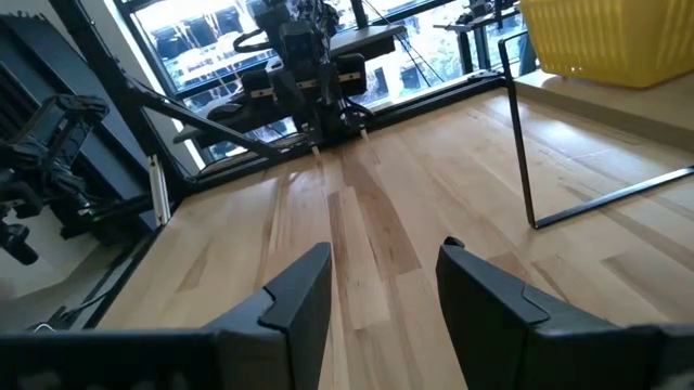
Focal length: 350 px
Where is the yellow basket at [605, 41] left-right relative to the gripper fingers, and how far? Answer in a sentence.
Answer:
The lateral move that lines the hand up with the yellow basket at [605, 41] is 14.3cm right.
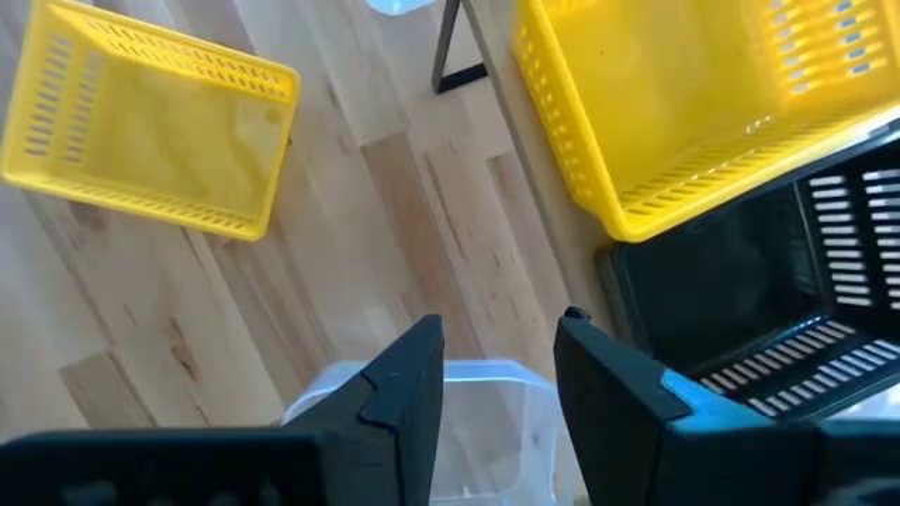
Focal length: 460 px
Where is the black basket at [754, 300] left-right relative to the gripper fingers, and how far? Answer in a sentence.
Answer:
The lateral move that lines the hand up with the black basket at [754, 300] is 16.4cm right.
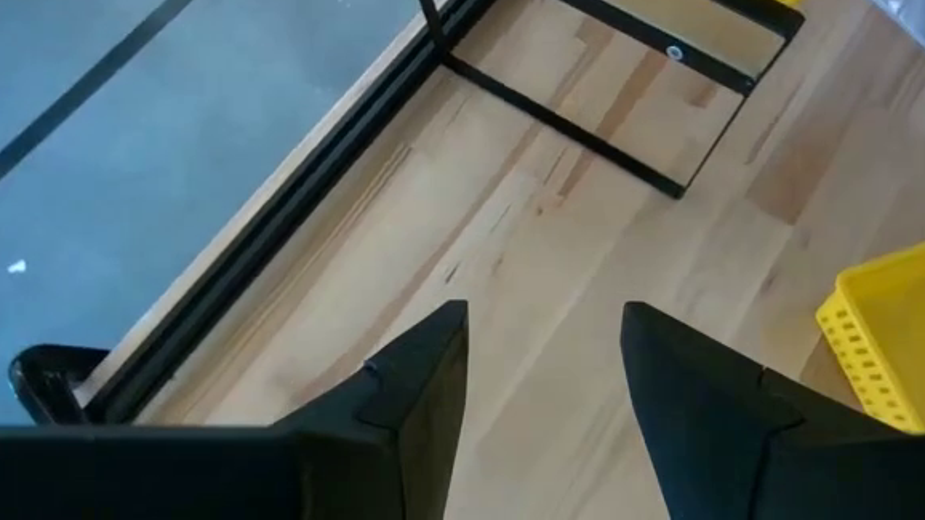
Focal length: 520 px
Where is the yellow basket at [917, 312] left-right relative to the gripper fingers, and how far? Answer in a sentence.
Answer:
The lateral move that lines the hand up with the yellow basket at [917, 312] is 24.2cm right.
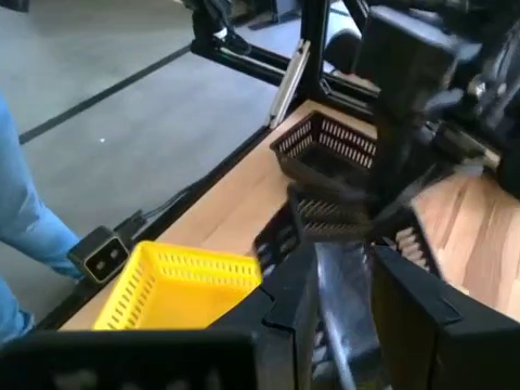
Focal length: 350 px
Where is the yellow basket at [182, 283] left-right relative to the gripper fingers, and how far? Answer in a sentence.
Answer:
The lateral move that lines the hand up with the yellow basket at [182, 283] is 15.5cm left.
